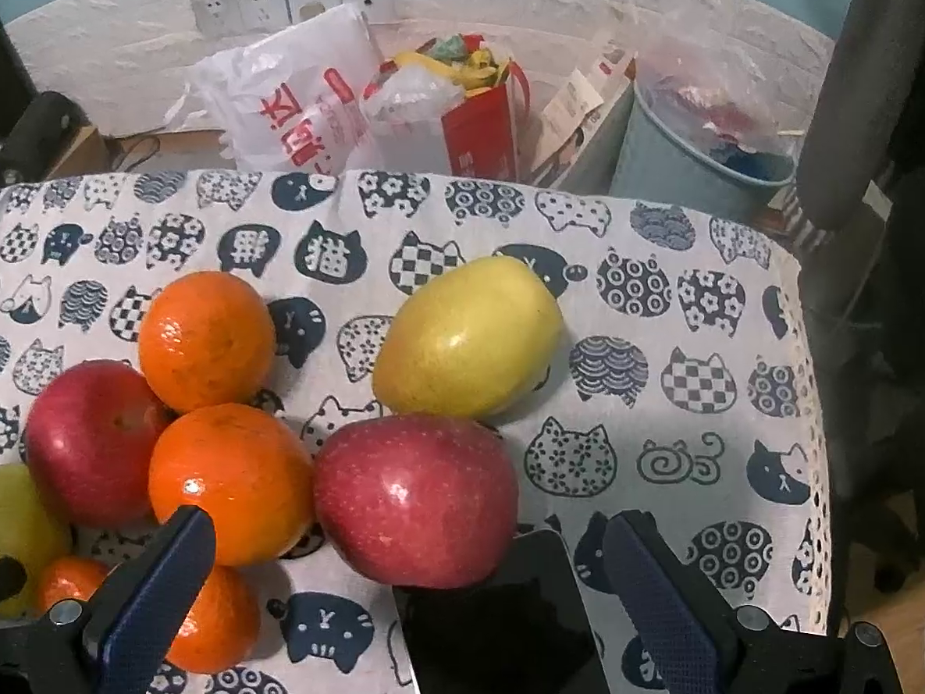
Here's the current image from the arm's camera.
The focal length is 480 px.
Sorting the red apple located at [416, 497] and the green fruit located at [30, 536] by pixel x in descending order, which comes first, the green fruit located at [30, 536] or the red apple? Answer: the red apple
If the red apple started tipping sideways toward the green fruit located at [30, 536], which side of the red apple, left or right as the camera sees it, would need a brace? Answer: left
